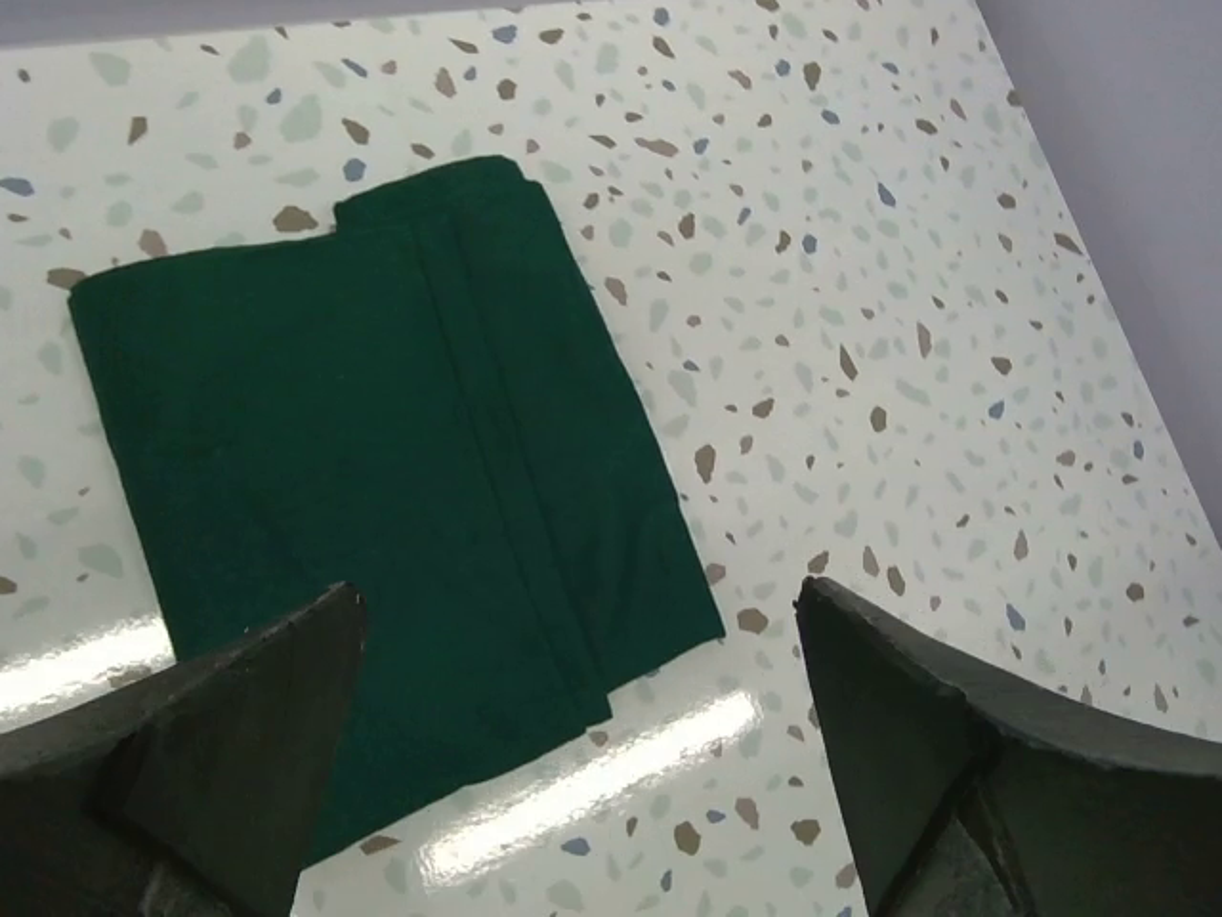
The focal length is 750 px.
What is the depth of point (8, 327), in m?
0.363
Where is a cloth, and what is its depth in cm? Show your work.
Pixel: (388, 405)
Endpoints: (299, 241), (501, 771)
Size in the image = sqrt((501 - 299)^2 + (771 - 241)^2) = 567 px
Actual size ≈ 30.3 cm
Distance = focal length * actual size / size in the image = 750 * 30.3 / 567 = 40.1 cm
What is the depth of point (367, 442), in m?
0.401
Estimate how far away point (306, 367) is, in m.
0.397
